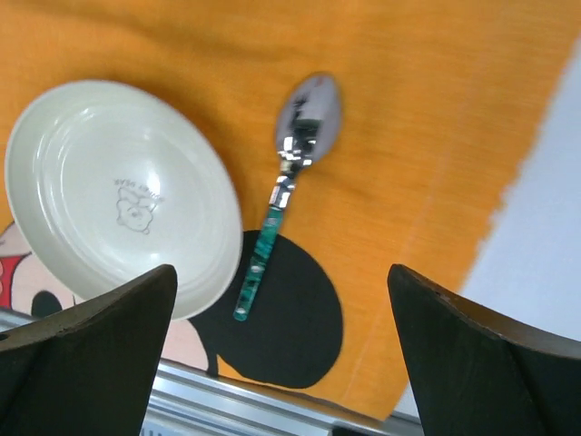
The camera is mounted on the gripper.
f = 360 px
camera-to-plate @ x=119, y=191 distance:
0.289 metres
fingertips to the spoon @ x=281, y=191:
0.119 metres
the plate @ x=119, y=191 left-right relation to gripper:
left
